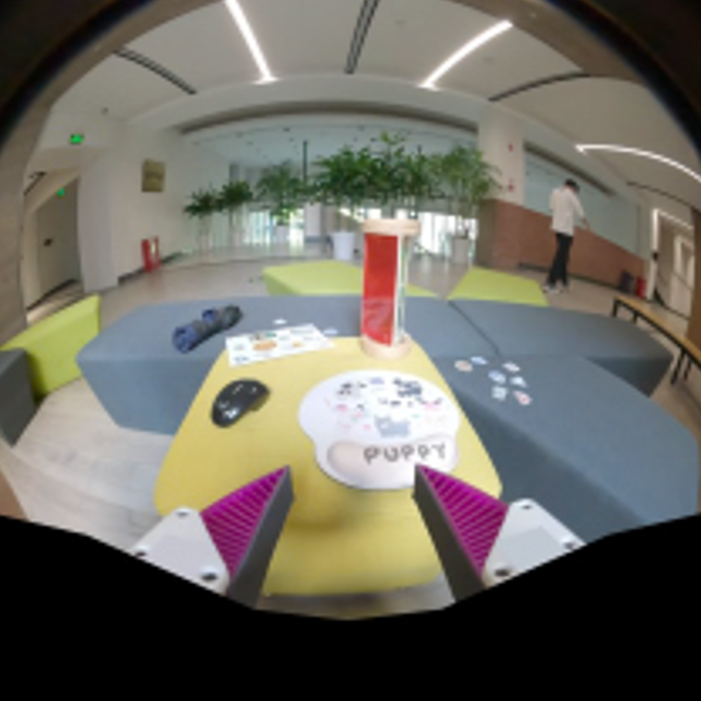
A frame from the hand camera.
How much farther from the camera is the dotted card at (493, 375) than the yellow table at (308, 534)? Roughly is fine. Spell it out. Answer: thirty-three centimetres
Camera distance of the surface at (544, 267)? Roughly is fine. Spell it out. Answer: four hundred fifty-eight centimetres
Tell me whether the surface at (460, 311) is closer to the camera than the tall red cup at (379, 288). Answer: nope
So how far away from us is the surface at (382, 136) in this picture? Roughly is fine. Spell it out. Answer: three hundred forty-two centimetres
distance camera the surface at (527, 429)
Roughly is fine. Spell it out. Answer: forty-three centimetres
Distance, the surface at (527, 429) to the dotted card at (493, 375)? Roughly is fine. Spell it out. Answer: sixteen centimetres
